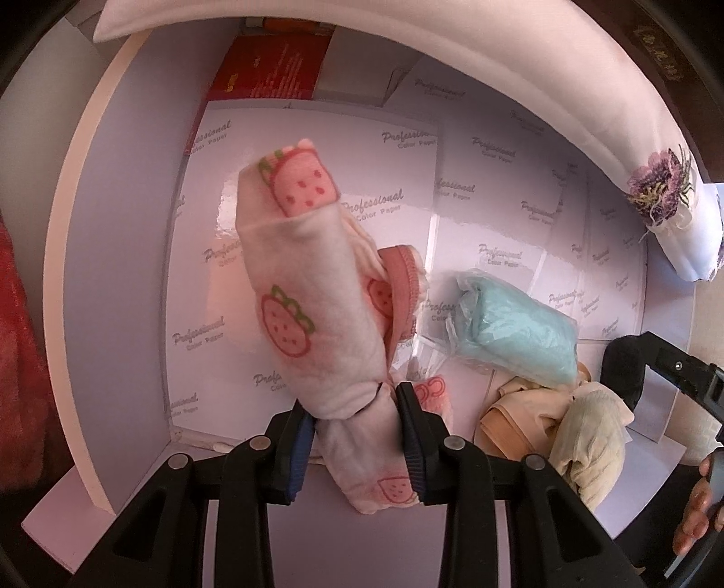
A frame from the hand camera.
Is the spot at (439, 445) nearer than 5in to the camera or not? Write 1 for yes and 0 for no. 1
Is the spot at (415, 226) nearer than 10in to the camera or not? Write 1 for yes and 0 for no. 1
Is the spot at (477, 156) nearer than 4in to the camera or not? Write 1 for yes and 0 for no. 0
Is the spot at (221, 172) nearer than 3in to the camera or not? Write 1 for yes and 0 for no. 0
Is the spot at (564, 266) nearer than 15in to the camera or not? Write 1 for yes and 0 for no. 1
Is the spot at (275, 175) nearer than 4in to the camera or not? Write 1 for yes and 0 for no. 1
